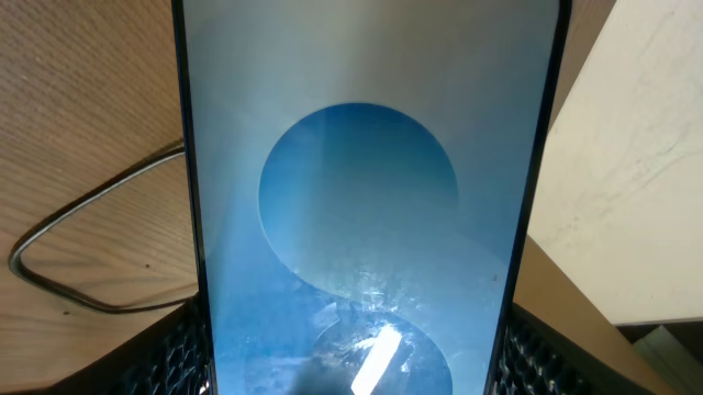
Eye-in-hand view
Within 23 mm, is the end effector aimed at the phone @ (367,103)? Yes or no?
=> no
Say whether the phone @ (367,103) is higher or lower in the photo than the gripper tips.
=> higher
